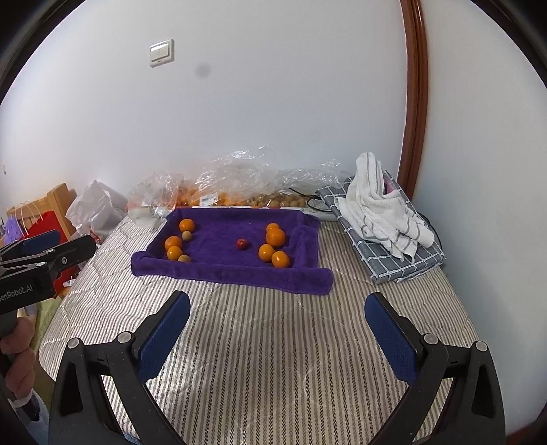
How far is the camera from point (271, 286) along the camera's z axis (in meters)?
0.360

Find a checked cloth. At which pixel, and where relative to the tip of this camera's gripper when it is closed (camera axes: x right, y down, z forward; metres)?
(381, 264), offset (0.197, 0.024, 0.237)

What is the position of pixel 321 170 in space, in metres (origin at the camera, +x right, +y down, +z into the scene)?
(0.114, -0.161, 0.521)

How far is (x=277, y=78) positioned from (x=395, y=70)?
381 mm

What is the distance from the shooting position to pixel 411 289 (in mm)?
343

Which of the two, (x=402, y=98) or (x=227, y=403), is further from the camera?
(x=402, y=98)

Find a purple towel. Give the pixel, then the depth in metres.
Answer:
[225, 271], 0.358 metres

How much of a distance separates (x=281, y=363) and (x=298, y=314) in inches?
3.52

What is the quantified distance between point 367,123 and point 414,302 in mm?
525

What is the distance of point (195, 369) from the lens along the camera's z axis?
9.20 inches

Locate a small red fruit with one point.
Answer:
[241, 244]

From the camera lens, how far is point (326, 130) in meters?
0.570

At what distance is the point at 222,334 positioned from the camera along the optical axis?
0.939ft

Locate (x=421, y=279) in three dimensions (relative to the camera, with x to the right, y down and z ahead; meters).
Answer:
(0.302, 0.097, 0.362)

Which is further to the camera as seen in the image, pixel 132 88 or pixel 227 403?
pixel 132 88

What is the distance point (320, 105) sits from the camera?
528 mm

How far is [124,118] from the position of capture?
0.509 m

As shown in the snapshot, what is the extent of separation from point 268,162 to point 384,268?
1.299 feet

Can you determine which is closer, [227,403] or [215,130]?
[227,403]

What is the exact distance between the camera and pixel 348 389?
210mm
